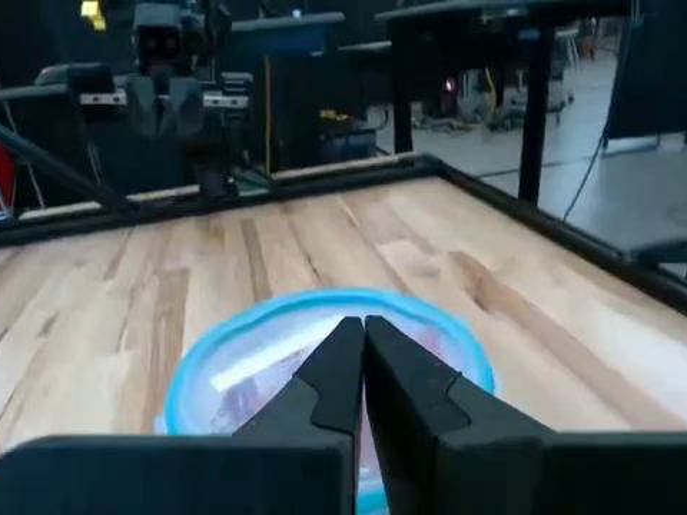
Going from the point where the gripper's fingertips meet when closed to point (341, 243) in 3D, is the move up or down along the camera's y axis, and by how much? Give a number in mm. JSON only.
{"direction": "up", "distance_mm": 36}

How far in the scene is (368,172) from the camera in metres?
0.789

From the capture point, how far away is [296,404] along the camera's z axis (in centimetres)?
6.5

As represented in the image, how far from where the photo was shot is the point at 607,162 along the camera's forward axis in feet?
10.695

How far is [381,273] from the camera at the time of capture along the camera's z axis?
0.492 metres

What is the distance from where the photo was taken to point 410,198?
702mm

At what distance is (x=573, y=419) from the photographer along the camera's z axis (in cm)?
29.7

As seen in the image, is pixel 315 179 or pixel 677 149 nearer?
pixel 315 179

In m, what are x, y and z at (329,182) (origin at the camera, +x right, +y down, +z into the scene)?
(-0.023, -0.122, 0.762)

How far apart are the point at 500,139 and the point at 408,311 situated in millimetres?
3426

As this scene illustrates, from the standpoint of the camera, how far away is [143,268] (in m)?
0.556

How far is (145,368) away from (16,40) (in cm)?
228.6

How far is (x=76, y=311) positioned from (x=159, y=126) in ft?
0.694

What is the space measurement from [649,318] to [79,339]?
497mm

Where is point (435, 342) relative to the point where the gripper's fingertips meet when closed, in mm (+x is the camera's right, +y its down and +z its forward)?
(46, 28, 152)

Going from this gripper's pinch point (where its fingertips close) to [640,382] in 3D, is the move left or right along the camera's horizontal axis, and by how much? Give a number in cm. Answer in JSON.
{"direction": "right", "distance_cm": 19.6}

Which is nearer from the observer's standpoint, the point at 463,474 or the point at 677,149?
the point at 463,474

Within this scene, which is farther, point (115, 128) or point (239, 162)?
point (239, 162)

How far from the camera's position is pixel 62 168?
664 millimetres

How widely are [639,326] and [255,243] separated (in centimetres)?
41.4

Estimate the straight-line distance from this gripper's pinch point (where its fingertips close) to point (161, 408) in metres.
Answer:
0.278

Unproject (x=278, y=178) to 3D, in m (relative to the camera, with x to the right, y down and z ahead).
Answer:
(-0.112, -0.136, 0.796)

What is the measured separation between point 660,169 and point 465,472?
11.975ft

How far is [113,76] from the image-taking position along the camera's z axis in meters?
0.460

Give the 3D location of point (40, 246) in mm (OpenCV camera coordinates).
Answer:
(-440, -16, 653)

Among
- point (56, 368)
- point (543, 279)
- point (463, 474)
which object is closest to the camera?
point (463, 474)

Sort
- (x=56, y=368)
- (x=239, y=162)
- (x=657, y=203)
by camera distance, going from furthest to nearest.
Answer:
(x=657, y=203) → (x=239, y=162) → (x=56, y=368)
